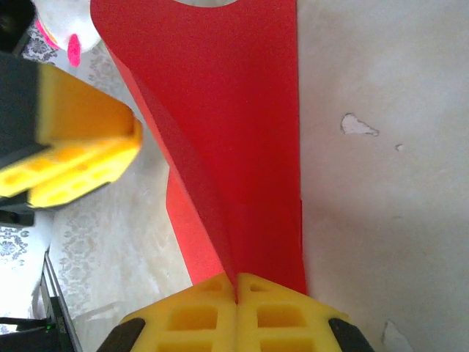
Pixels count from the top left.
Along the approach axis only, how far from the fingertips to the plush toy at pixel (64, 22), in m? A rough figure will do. around 0.30 metres
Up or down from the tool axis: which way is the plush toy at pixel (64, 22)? up
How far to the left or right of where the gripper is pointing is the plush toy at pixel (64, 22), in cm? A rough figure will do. left 19 centimetres
